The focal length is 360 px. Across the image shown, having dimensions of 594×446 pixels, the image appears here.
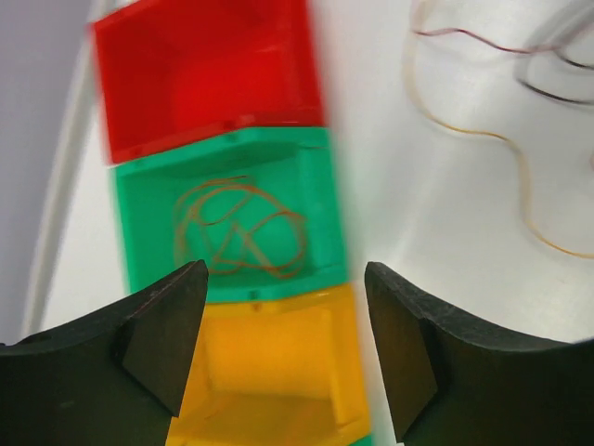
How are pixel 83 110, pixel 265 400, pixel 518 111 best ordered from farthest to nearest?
pixel 83 110
pixel 265 400
pixel 518 111

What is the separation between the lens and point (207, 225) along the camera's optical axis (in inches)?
13.96

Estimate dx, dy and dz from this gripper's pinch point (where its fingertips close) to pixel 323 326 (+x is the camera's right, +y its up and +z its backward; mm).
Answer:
(24, -58, -126)

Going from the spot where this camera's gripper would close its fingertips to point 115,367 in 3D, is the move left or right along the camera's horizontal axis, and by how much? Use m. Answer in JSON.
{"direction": "left", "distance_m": 0.033}

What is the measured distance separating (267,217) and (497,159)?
18.9 centimetres

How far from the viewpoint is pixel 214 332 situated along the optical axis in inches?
14.33

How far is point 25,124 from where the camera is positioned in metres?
0.401

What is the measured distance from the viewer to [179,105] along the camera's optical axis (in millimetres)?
353

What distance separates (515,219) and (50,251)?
1.708 ft

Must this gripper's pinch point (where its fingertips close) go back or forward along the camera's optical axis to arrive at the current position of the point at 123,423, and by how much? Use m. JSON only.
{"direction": "back", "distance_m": 0.070}

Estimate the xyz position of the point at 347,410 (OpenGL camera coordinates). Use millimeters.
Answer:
(37, -139, -276)

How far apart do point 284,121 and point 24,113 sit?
32.7 cm

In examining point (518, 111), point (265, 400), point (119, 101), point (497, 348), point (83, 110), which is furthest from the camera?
point (83, 110)

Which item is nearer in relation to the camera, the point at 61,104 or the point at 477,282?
the point at 477,282

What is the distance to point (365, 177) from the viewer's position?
0.298 metres

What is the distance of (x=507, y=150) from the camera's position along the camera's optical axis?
0.843 ft

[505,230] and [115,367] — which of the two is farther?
[505,230]

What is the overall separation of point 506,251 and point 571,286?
47 millimetres

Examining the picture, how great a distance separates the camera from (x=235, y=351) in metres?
0.357

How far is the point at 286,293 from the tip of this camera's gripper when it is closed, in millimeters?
108

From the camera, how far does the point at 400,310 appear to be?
0.097 meters

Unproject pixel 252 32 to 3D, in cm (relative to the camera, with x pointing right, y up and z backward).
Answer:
(-4.1, 17.1, -31.7)

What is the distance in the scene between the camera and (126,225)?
0.990 feet

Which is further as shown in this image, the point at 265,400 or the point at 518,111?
the point at 265,400

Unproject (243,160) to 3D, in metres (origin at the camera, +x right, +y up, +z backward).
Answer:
(-0.047, 0.057, -0.305)

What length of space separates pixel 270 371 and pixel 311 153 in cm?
20.8

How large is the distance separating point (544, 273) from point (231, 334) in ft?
0.890
